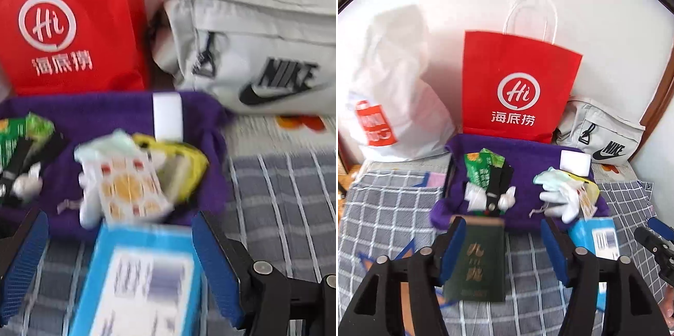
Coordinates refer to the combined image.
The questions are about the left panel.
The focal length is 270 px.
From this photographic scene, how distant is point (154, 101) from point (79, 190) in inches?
5.36

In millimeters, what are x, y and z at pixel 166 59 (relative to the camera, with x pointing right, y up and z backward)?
(2, 152, -355)

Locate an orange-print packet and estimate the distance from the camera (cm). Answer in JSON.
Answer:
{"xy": [130, 188], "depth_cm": 23.4}

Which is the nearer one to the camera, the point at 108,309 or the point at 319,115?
the point at 108,309

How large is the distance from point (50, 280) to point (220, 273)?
21.9 cm

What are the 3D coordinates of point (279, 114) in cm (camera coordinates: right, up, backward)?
(17.0, 7.6, -36.9)

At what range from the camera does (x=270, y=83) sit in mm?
325

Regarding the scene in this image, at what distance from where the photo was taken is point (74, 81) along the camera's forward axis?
361 mm

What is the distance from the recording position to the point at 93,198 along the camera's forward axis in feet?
0.739

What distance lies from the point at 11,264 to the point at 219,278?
0.071m

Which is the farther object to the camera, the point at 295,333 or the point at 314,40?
the point at 314,40

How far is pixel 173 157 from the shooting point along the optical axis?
0.278 meters

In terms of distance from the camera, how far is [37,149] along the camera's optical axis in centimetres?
33.1

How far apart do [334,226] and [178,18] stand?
0.318m

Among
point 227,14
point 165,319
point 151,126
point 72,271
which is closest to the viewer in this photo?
point 165,319

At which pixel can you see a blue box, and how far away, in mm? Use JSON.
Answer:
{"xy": [137, 318], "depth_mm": 169}

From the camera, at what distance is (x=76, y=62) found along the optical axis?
13.18 inches

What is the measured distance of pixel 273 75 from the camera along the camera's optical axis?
0.318m

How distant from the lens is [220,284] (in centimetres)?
8.7
